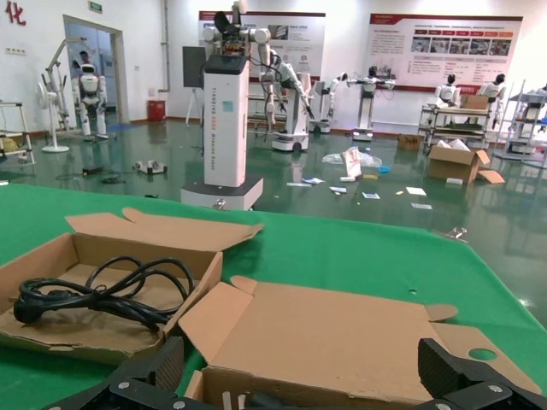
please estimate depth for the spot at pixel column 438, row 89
5.46 m.

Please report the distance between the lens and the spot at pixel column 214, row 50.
2.69 m.

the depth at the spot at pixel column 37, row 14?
4.74 m.

